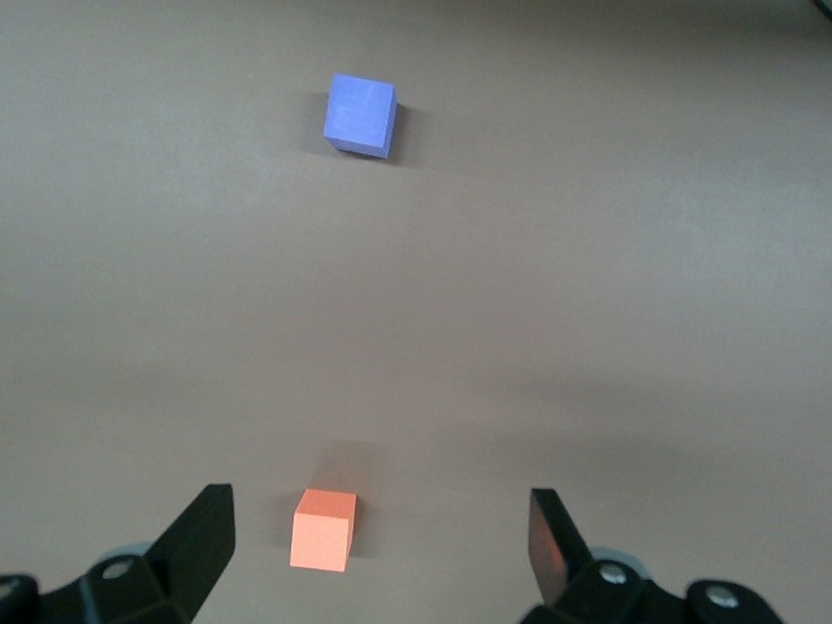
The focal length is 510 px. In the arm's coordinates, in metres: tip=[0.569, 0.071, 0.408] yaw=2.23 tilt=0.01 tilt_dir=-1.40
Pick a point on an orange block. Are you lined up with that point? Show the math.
Orange block: pixel (325, 528)
Going straight down, the gripper lands at: (410, 326)
Gap right in the picture: about -0.095 m
Gap up in the picture: about -0.215 m
Picture right, in the arm's axes = (cos(yaw), sin(yaw)) = (cos(2.23), sin(2.23)) = (-0.612, 0.790)
Picture up, in the arm's axes = (-sin(yaw), cos(yaw)) = (-0.790, -0.612)
Move = gap right * picture right + gap up * picture up = -0.095 * (-0.612, 0.790) + (-0.215) * (-0.790, -0.612) = (0.228, 0.057) m
Target = tip + move = (0.569, 0.071) + (0.228, 0.057) = (0.797, 0.128) m
Length of the move = sqrt(0.228^2 + 0.057^2) = 0.235 m
Lined up (within 0.02 m)? 0.235 >= 0.02, so no
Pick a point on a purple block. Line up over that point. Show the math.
Purple block: pixel (358, 115)
Going straight down, the gripper lands at: (410, 326)
Gap right in the picture: about -0.047 m
Gap up in the picture: about 0.216 m
Picture right, in the arm's axes = (cos(yaw), sin(yaw)) = (cos(2.23), sin(2.23)) = (-0.612, 0.790)
Picture up, in the arm's axes = (-sin(yaw), cos(yaw)) = (-0.790, -0.612)
Move = gap right * picture right + gap up * picture up = -0.047 * (-0.612, 0.790) + 0.216 * (-0.790, -0.612) = (-0.142, -0.169) m
Target = tip + move = (0.569, 0.071) + (-0.142, -0.169) = (0.427, -0.098) m
Length of the move = sqrt((-0.142)^2 + (-0.169)^2) = 0.221 m
Lined up before the move (within 0.02 m)? 0.221 >= 0.02, so no
